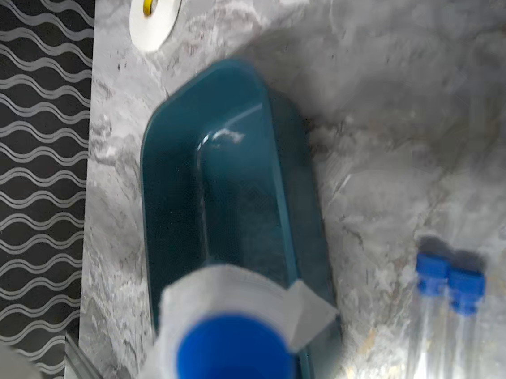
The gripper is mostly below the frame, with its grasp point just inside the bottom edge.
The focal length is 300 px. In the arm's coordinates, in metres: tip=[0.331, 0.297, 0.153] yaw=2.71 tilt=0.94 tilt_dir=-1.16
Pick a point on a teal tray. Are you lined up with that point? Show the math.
Teal tray: at (156, 183)
Going straight down, the gripper lands at: (386, 288)
Error right in the image ≈ -0.187 m
Error up in the image ≈ 0.072 m
Image right, in the arm's axes = (cos(yaw), sin(yaw)) = (cos(2.71), sin(2.71)) = (-0.908, 0.418)
Image up, in the arm's axes = (-sin(yaw), cos(yaw)) = (-0.418, -0.908)
Move = error right · image right + error up · image up = -0.187 · (-0.908, 0.418) + 0.072 · (-0.418, -0.908) = (0.140, -0.144) m
Target = tip + move = (0.331, 0.297) + (0.140, -0.144) = (0.471, 0.153) m
Distance to move = √(0.140² + (-0.144)²) = 0.201 m
Lined up (within 0.02 m)? 0.201 ≥ 0.02, so no
